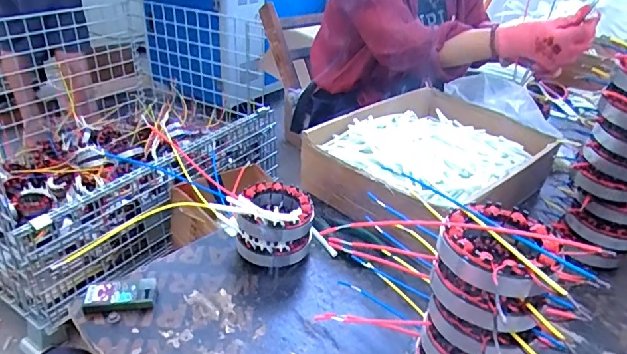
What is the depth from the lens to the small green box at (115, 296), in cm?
48.5
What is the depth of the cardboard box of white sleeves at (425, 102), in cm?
68.3
